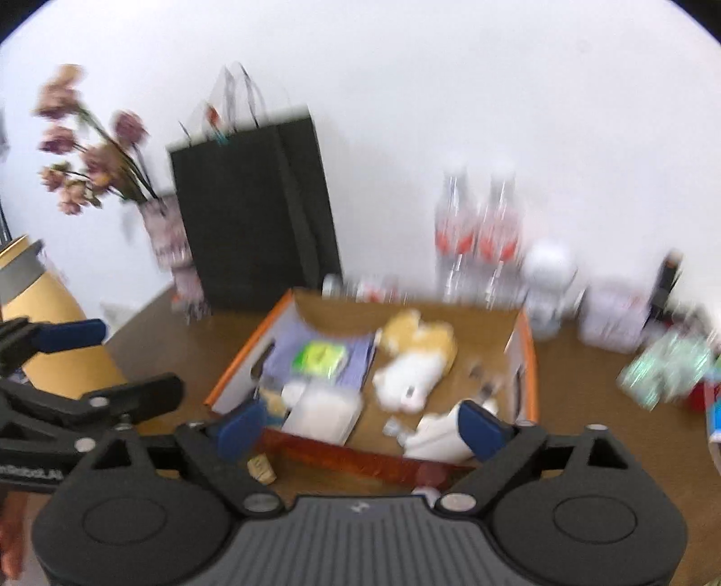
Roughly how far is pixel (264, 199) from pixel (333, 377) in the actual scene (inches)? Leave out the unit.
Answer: 10.5
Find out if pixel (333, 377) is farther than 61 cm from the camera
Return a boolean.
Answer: false
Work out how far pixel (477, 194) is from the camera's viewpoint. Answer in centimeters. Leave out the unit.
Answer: 42.9
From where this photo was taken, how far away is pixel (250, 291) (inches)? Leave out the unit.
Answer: 22.2
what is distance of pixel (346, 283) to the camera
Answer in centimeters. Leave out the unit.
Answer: 53.8
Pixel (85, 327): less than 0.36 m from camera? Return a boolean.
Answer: true
